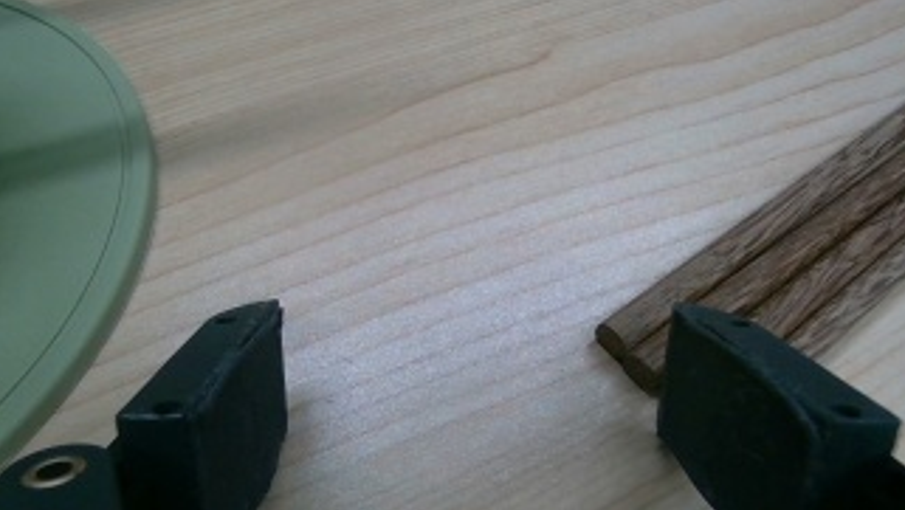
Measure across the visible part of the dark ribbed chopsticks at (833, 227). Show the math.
True span ≈ 3.0 cm
Edge pixels: (800, 181), (884, 297)
Apparent span = sqrt((884 - 800)^2 + (297 - 181)^2) = 143 px
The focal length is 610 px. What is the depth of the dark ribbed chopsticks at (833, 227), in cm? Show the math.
Depth = focal length * true span / apparent span = 610 * 3.0 / 143 = 12.8 cm
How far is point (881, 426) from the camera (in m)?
0.061
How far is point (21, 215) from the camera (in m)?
0.120
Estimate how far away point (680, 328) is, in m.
0.086
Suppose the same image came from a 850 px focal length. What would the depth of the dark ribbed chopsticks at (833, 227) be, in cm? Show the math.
Depth = focal length * true span / apparent span = 850 * 3.0 / 143 = 17.8 cm
